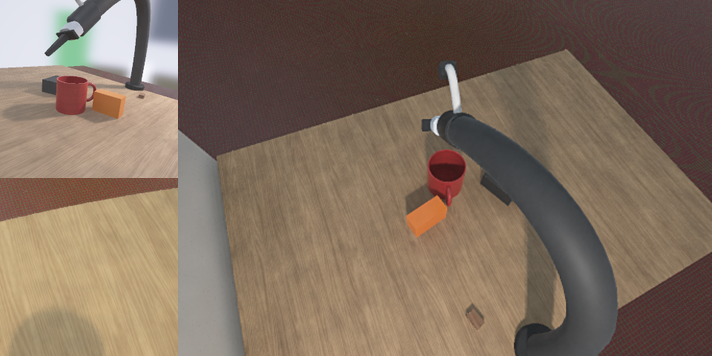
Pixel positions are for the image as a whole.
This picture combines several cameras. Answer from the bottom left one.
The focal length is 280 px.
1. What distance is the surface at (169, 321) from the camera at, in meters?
0.323 meters
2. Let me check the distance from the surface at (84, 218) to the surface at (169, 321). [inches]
6.7 inches
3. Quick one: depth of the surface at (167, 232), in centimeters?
38.8 centimeters
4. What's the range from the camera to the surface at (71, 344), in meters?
0.291 meters
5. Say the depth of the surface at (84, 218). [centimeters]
37.5 centimeters
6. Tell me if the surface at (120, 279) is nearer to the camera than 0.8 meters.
yep
